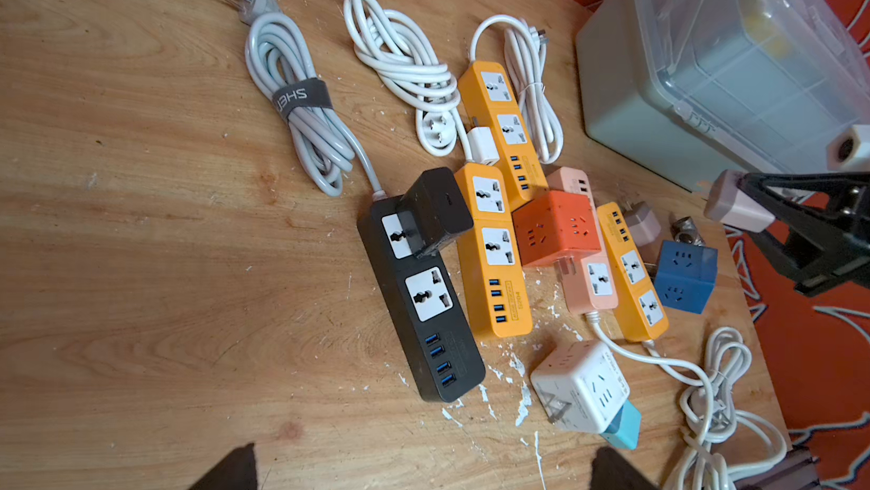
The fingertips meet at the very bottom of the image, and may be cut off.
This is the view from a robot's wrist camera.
Looking at the gripper, is the socket near x=492, y=273 off to its left or its right?
right
Across and up/down, how far is the black plug block near x=436, y=217 from where the TCP is pointing in mm? Positive means left and down.
-13, -1
To get my fingers lined up with the black adapter near x=425, y=310, which way and how far do I move sideways in mm? Use signs: + is left.
-6
How far ahead along the tool axis is the black plug block near x=436, y=217 from the TCP in mm?
174
How far ahead of your fingertips is the socket near x=492, y=273, counting only the way the gripper faces in mm?
220
